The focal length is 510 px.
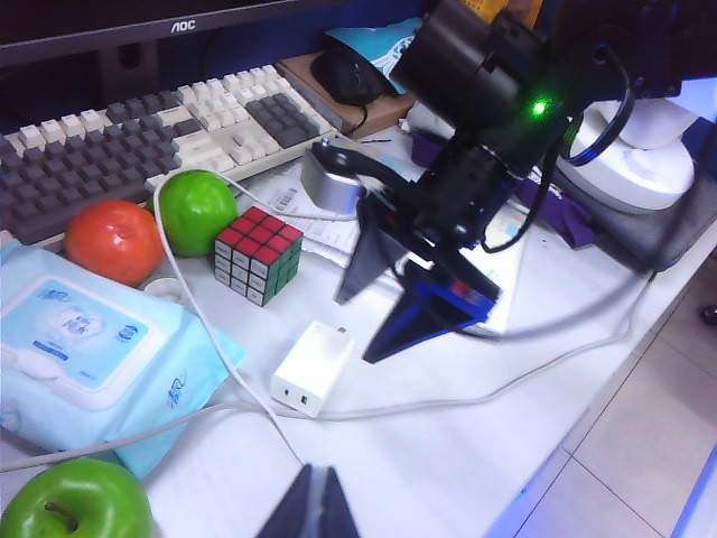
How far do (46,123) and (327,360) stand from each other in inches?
14.46

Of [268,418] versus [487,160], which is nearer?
[487,160]

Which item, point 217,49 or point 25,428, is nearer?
point 25,428

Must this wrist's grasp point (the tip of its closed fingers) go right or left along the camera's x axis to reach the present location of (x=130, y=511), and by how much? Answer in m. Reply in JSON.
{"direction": "left", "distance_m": 0.127}

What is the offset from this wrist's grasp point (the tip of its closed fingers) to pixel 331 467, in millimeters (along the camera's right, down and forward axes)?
(-20, 116, 303)

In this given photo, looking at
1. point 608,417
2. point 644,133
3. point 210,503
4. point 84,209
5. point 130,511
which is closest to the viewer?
point 130,511

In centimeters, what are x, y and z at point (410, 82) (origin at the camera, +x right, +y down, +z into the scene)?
(2.7, -11.9, 32.3)

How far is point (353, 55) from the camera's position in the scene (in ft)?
2.405

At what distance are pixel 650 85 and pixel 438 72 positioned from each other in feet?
0.403

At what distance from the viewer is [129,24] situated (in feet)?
1.348

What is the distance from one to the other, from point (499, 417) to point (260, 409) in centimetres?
21.1

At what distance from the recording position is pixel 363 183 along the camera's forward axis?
0.311 m

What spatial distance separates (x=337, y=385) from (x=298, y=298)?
100mm

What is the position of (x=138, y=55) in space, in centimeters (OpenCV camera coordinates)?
(-24.7, -23.1, 54.9)

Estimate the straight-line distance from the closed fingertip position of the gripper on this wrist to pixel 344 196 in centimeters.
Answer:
23.1

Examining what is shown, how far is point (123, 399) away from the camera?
355mm

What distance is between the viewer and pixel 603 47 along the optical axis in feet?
0.953

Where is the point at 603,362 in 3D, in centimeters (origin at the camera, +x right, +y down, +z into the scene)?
(24.2, 9.5, 52.5)

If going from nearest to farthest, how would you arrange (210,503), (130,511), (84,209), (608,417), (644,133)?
(130,511), (210,503), (84,209), (644,133), (608,417)

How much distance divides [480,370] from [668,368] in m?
1.360

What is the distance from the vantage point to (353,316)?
0.500m

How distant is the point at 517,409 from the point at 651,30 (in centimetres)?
32.1

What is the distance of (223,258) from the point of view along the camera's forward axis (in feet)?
1.521

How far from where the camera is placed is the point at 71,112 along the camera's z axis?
552 millimetres

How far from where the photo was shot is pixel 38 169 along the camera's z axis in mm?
472

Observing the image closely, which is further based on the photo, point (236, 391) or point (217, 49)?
point (217, 49)

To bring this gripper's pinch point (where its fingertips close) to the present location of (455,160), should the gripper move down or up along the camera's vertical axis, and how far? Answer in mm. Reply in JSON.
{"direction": "up", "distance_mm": 108}
